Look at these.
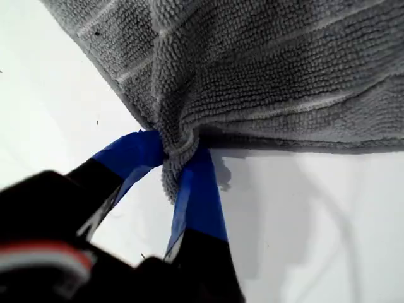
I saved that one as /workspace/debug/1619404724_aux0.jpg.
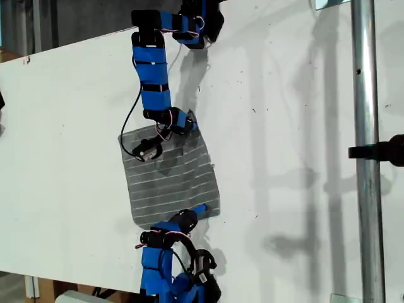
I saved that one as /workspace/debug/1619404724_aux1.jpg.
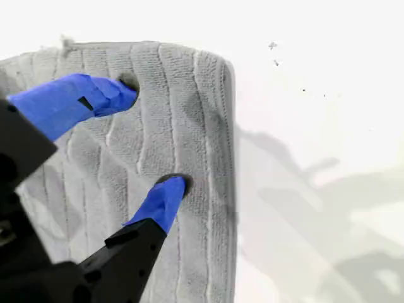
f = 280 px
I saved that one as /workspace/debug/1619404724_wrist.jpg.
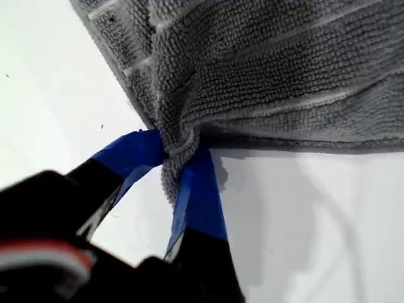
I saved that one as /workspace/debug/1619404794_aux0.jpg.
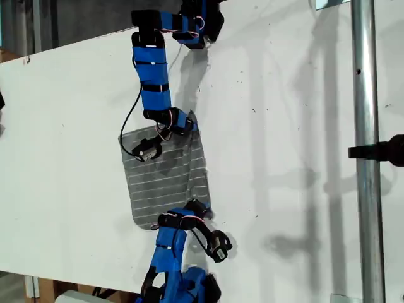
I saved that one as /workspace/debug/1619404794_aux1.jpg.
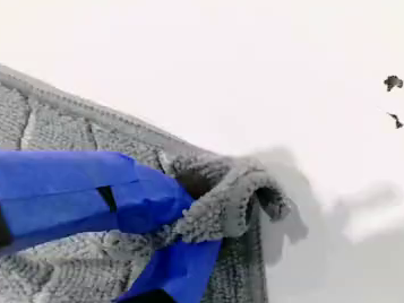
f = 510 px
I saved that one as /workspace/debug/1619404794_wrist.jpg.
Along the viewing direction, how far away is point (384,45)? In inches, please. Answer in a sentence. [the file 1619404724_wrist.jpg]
It's about 5.0 inches away.
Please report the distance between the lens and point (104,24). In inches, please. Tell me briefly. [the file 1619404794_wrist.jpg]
Somewhere near 5.8 inches.
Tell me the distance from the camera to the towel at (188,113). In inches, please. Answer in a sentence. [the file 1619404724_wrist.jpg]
It's 6.4 inches away.
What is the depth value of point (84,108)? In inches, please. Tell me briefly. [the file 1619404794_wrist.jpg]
Somewhere near 6.2 inches.
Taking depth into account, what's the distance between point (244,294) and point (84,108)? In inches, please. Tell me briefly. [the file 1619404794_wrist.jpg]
~2.9 inches
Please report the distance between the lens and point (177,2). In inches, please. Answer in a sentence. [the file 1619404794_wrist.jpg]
It's 5.4 inches away.
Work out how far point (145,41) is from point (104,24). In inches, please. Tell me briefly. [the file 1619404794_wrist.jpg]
Roughly 0.5 inches.
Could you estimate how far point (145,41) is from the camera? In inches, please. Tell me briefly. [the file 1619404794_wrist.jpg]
5.6 inches or so.
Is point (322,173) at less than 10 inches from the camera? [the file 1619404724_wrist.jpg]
yes
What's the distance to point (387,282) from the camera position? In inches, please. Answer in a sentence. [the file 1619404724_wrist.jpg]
That's 5.7 inches.
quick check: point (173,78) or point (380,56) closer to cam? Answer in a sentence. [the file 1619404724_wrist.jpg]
It's point (380,56).
